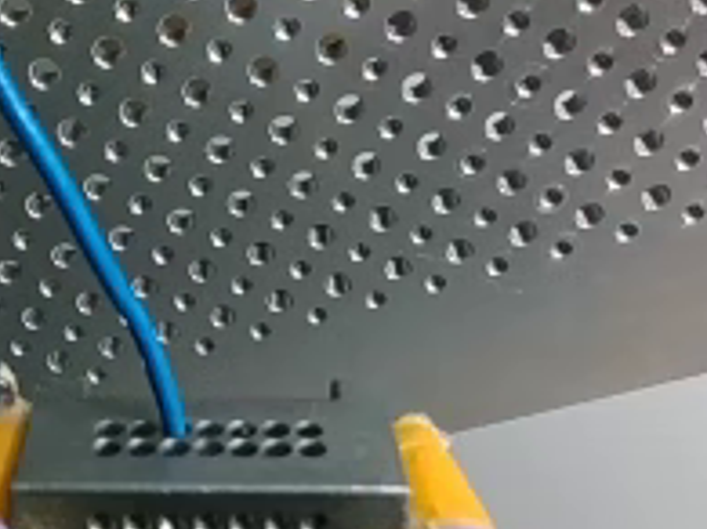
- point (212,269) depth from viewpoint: 34.7 centimetres.
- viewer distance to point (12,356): 35.6 centimetres.
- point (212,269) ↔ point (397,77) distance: 8.5 centimetres.
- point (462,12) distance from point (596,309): 11.5 centimetres.
